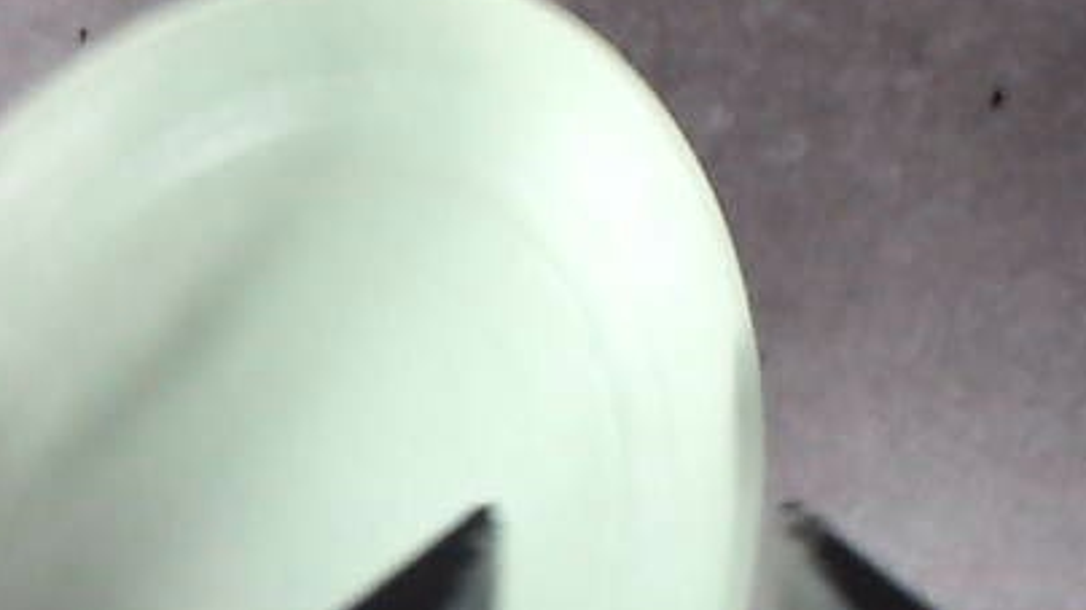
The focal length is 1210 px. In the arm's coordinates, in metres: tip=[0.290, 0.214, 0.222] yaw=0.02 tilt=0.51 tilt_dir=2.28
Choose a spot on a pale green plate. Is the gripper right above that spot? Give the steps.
Pale green plate: at (348, 253)
Where the gripper would land: (898, 410)
Offset right in the picture ~ -0.093 m
Offset up in the picture ~ 0.037 m
Picture right, in the arm's axes = (cos(yaw), sin(yaw)) = (cos(0.02), sin(0.02)) = (1.000, 0.020)
Picture up, in the arm's axes = (-sin(yaw), cos(yaw)) = (-0.020, 1.000)
Move = offset right * picture right + offset up * picture up = -0.093 * (1.000, 0.020) + 0.037 * (-0.020, 1.000) = (-0.094, 0.035) m
New position = tip + move = (0.290, 0.214) + (-0.094, 0.035) = (0.196, 0.249) m
Distance to move = sqrt((-0.094)**2 + 0.035**2) = 0.100 m
Lined up (within 0.02 m)? 0.100 >= 0.02, so no
